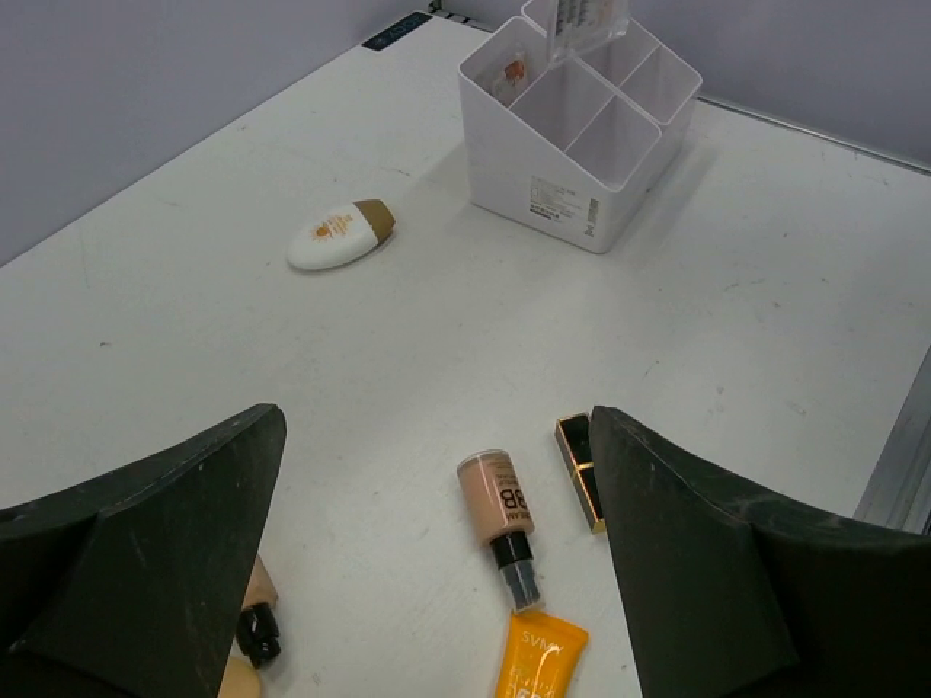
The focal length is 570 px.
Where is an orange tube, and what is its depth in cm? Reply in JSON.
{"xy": [544, 647], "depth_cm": 31.6}
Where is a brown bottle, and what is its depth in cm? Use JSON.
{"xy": [502, 522], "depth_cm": 33.7}
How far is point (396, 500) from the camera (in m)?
0.385
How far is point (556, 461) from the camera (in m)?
0.394
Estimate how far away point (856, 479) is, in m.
0.372
